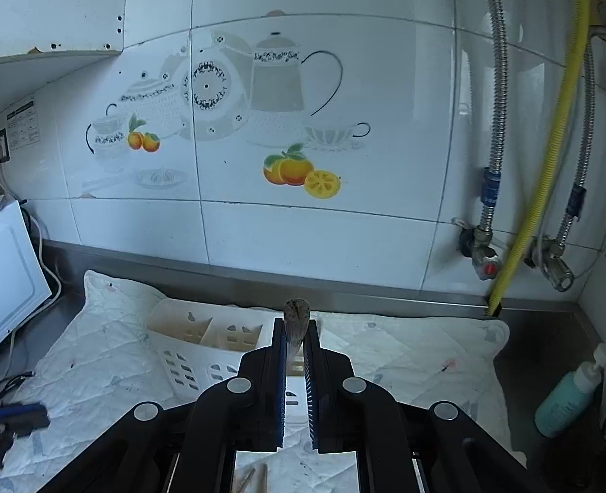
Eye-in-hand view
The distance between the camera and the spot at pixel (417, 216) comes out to 14.5 in.
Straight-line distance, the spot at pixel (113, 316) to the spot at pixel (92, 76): 17.6 in.
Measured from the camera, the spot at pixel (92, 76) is 13.4 in away.
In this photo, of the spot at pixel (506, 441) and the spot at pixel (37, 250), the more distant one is the spot at pixel (37, 250).
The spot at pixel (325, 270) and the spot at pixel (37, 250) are 26.0 in apart.
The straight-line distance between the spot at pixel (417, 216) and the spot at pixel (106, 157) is 19.5 in.
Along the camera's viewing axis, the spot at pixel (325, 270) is 17.0 in out.
